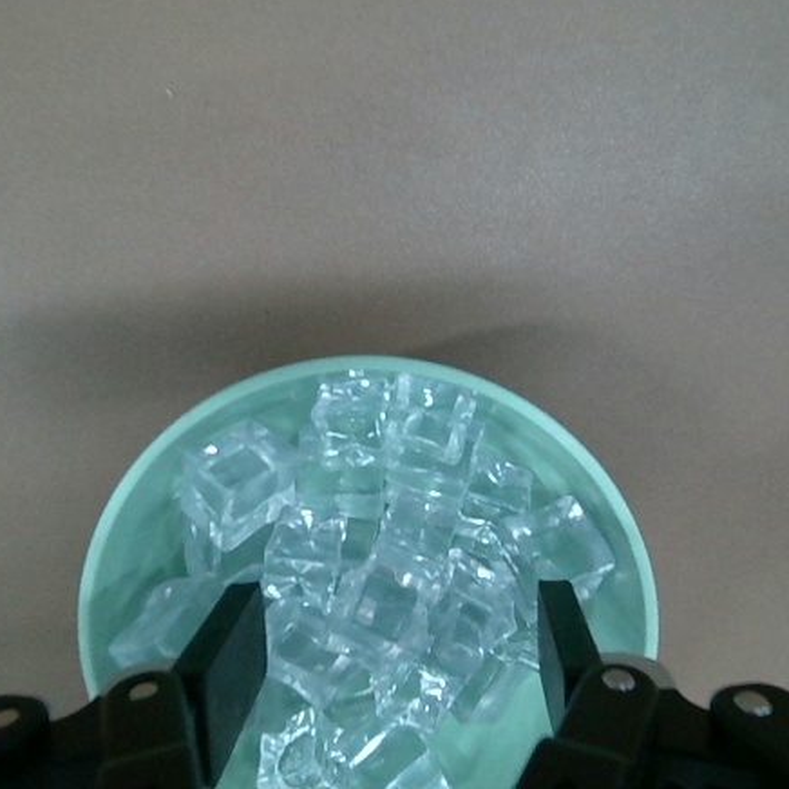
1.9 cm of clearance, enough for the ice at pixel (237,480)? Answer yes or no.

No.

In this picture, how far from the camera is the green bowl at pixel (134,554) (centimetres)?

16.9

